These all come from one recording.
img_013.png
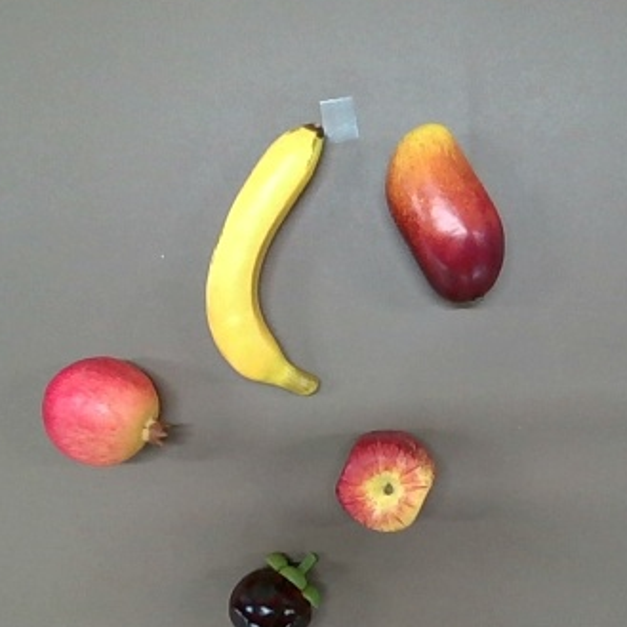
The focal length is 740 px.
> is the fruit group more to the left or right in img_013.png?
Right.
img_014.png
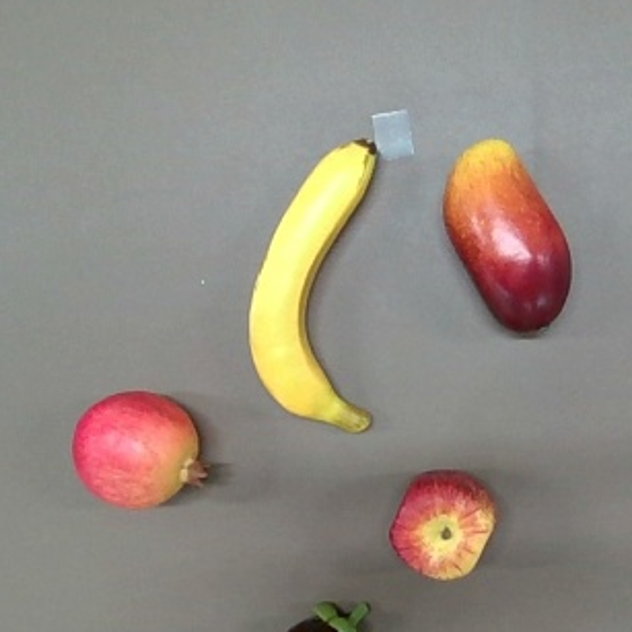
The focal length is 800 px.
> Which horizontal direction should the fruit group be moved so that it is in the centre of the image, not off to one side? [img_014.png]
Left.
